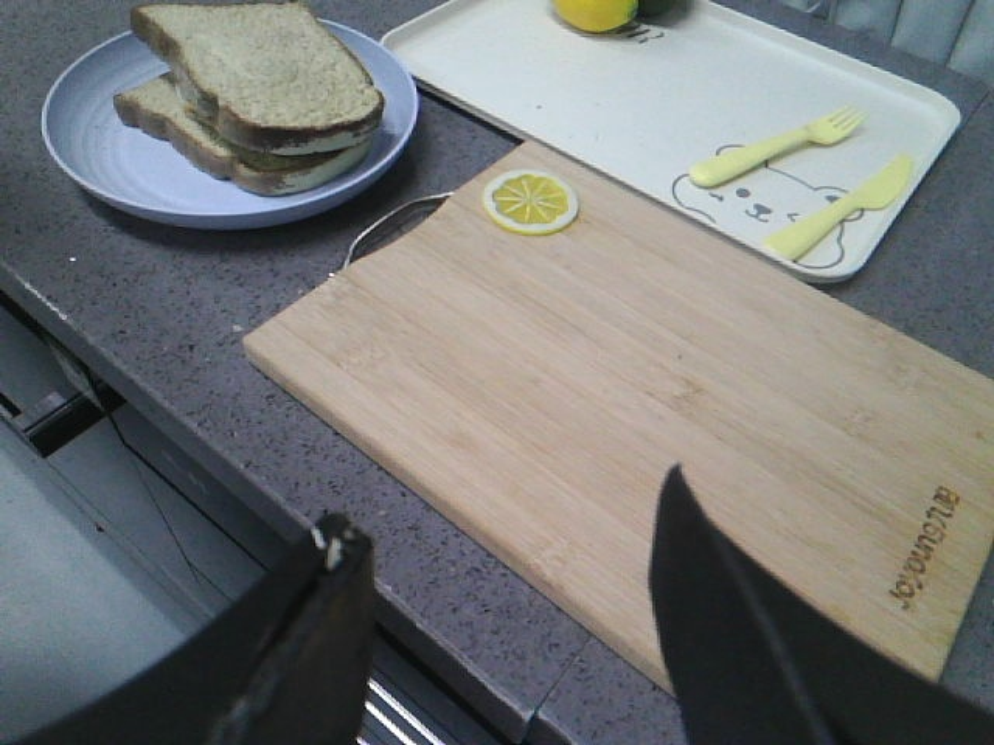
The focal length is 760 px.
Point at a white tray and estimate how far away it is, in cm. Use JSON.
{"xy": [640, 101], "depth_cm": 56.8}
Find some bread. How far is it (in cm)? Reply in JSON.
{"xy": [260, 70], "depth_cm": 45.7}
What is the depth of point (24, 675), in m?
1.085
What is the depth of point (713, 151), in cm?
53.5
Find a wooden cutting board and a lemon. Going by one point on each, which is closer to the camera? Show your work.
Wooden cutting board: at (530, 379), depth ≈ 37.6 cm
Lemon: at (533, 202), depth ≈ 45.7 cm
Compare the depths: 37.6 < 45.7
Closer to the camera: wooden cutting board
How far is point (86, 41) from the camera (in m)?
0.572
